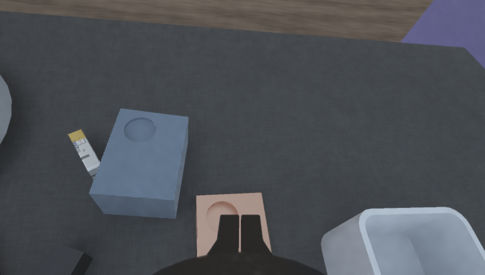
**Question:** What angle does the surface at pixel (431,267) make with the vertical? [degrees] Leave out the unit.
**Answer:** 0

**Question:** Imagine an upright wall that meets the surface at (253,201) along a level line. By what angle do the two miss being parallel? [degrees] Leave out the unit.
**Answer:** 90

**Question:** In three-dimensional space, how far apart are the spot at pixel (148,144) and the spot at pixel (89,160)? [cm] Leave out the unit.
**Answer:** 6.6

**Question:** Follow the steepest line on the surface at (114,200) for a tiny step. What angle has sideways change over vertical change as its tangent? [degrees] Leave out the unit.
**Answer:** 0

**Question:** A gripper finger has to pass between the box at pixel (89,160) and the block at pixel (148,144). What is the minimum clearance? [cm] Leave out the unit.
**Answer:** 1.0

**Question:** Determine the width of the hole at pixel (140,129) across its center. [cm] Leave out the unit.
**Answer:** 2.9

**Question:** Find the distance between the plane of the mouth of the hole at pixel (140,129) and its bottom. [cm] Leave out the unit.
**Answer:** 0.3

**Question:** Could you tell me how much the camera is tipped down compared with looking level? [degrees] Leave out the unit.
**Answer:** 54

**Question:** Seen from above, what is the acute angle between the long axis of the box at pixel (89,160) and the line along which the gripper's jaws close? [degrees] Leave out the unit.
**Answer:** 51

